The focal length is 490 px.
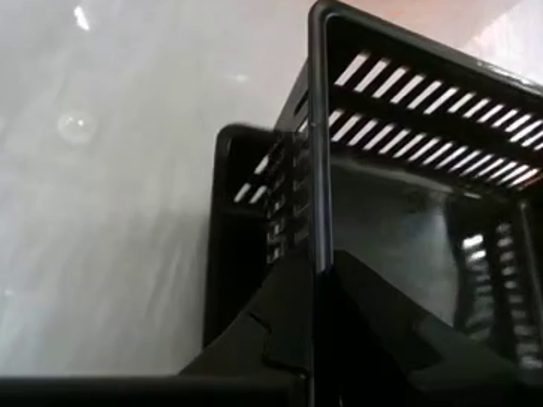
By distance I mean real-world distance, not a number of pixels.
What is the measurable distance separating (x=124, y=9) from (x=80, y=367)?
157mm

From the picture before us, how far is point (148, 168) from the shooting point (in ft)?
0.685

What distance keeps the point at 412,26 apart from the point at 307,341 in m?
0.284

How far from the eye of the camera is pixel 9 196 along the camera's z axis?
18.3 centimetres

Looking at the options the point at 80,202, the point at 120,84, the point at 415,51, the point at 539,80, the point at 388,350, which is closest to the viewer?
the point at 388,350

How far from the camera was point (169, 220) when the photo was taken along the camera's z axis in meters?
0.206

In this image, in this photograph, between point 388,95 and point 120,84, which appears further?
point 120,84

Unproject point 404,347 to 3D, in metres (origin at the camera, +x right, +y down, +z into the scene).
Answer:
(0.018, 0.019, 0.064)

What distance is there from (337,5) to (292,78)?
13.2 centimetres

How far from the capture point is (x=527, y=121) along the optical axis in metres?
0.160

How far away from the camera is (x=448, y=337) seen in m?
0.067

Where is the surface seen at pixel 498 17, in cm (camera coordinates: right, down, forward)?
(16.6, -13.6, 35.0)

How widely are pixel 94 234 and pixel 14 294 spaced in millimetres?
35

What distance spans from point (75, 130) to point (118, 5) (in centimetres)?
6.8

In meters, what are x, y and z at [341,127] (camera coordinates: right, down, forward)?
(0.023, -0.025, 0.161)

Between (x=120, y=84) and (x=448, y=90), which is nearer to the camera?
(x=448, y=90)

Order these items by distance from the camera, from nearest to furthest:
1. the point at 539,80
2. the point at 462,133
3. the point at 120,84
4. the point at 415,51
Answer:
the point at 415,51 < the point at 462,133 < the point at 120,84 < the point at 539,80

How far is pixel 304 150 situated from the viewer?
4.50 inches

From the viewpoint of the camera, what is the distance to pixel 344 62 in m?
0.137

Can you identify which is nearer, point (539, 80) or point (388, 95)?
point (388, 95)

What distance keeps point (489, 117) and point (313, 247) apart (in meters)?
0.094

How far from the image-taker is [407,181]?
0.182 m

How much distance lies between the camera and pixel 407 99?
15.1 centimetres
